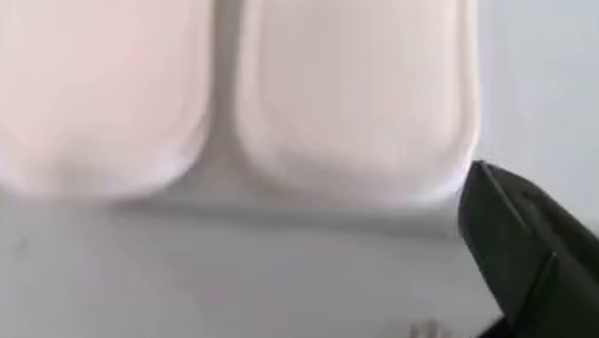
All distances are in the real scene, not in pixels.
Input: Can you measure point (x=2, y=145) to point (x=74, y=161)? A rough figure will do. Use a full sentence.
Output: Measured point to point, point (x=2, y=145) and point (x=74, y=161) are 3 cm apart.
Input: Can you measure point (x=149, y=170) to point (x=225, y=114)? A rough figure will do. Use a full sentence.
Output: Measured point to point, point (x=149, y=170) and point (x=225, y=114) are 4 cm apart.
Input: Can you measure point (x=482, y=103) to point (x=190, y=159)? A rough figure will do. Use a full sentence.
Output: Measured point to point, point (x=482, y=103) and point (x=190, y=159) are 11 cm apart.
Input: What's the range from the camera to point (x=225, y=114)? A rough figure will do. Use a full sentence.
Output: The camera sees point (x=225, y=114) at a depth of 24 cm.
Input: distance from camera to point (x=2, y=145)? A rough figure will do. Use a full sentence.
Output: The camera's distance to point (x=2, y=145) comes out to 21 cm.
Input: What's the depth to point (x=482, y=103)? A rough figure will do. Use a full sentence.
Output: Point (x=482, y=103) sits 24 cm from the camera.
Input: What's the camera's distance to point (x=190, y=159)? A rough figure will do. Use a full sentence.
Output: The distance between the lens and point (x=190, y=159) is 22 cm.
